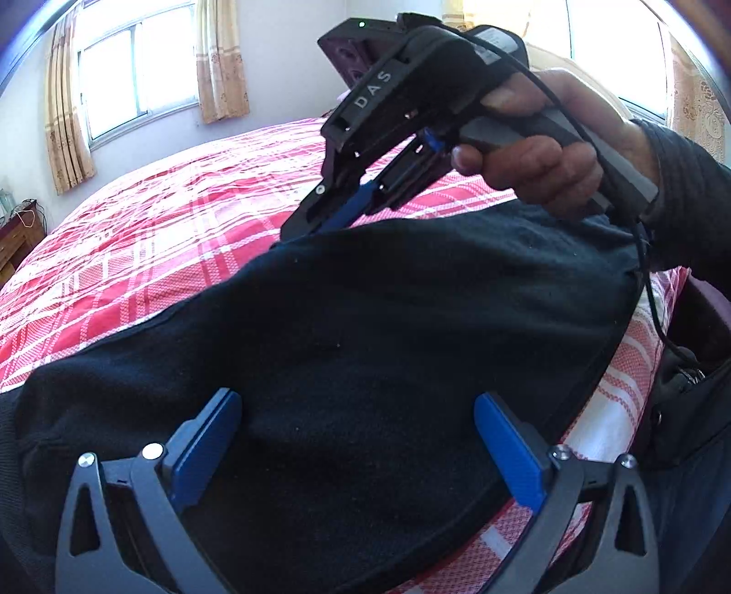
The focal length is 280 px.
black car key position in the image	Black car key not visible.
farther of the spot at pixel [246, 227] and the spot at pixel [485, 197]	The spot at pixel [485, 197].
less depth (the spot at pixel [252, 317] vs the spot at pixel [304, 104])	The spot at pixel [252, 317].
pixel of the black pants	[366, 329]
